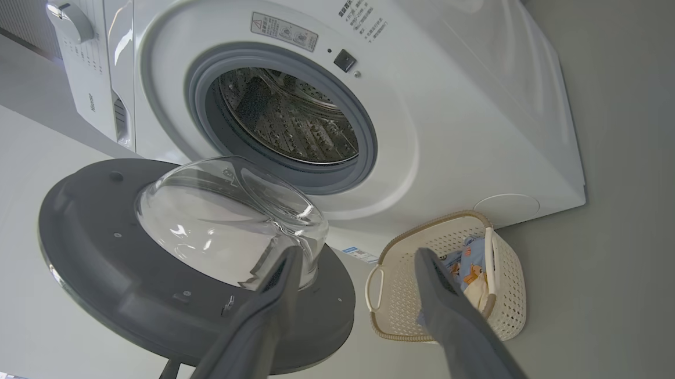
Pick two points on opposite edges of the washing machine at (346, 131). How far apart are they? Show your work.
Real size: about 94.3 cm
Edges: (101, 131), (574, 131)
Apparent size = 574 - 101 = 473 px
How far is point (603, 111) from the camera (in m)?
0.526
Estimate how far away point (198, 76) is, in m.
0.422
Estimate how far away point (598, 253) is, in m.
0.425
